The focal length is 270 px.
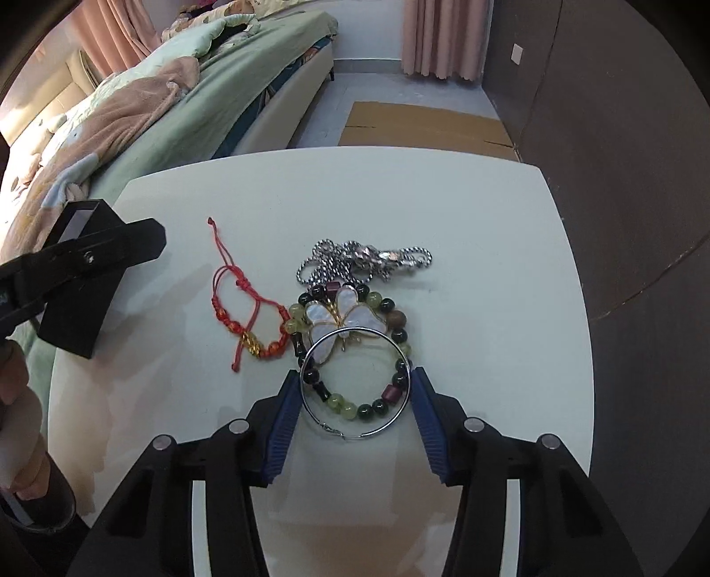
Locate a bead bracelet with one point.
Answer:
(387, 306)

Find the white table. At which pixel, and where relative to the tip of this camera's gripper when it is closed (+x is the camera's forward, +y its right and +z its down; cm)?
(488,266), offset (1.7, 7.8, -5.8)

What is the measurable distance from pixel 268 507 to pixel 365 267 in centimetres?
14.0

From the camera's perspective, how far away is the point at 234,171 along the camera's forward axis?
0.199 m

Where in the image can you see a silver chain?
(364, 260)

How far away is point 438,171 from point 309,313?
13.8 centimetres

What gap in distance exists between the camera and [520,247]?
14.8 cm

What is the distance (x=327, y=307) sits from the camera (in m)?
0.140

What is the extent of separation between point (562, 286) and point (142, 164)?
19.01 inches

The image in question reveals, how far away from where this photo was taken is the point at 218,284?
0.516ft

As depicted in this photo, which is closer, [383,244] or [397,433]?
[397,433]

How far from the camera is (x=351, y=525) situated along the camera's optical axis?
4.00 inches

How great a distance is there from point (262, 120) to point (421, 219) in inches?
24.94

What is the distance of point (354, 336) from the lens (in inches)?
5.42

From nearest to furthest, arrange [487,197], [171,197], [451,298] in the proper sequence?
1. [451,298]
2. [487,197]
3. [171,197]

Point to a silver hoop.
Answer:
[376, 428]

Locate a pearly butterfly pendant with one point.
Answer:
(344, 318)

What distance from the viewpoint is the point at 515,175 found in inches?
6.79

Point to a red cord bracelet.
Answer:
[249, 311]

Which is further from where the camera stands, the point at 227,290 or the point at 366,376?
the point at 227,290

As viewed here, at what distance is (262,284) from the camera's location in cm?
15.4

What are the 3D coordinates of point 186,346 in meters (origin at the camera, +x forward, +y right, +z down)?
(0.143, -0.102, 0.026)

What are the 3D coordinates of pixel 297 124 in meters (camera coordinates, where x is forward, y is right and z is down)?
(0.775, -0.196, -0.616)
